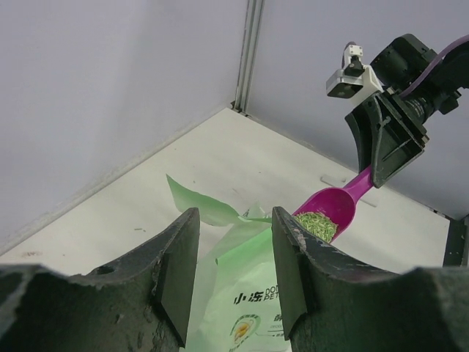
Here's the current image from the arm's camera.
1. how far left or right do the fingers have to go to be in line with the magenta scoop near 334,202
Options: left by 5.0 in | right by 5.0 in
right by 5.0 in
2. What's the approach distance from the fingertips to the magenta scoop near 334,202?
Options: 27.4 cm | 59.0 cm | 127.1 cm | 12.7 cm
12.7 cm
